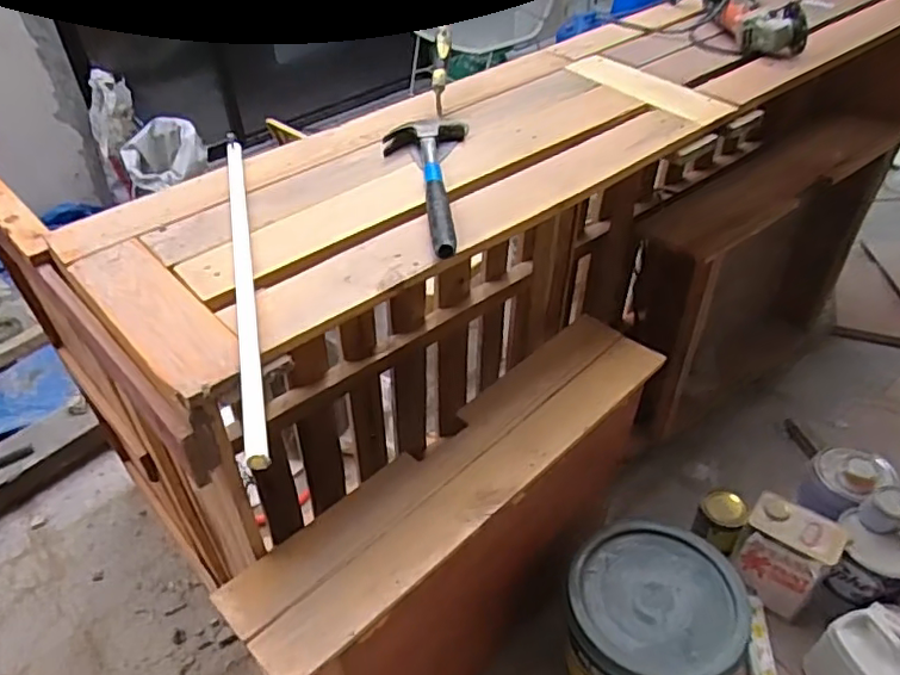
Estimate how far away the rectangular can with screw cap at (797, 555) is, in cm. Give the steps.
Edge pixels: (814, 512), (767, 610)
Actual size ≈ 22.7 cm
Size in pixels = √((814 - 767)² + (610 - 512)²) = 109 px
Focal length ≈ 680 px
Depth = focal length · actual size / size in pixels = 680 · 22.7 / 109 = 141.6 cm
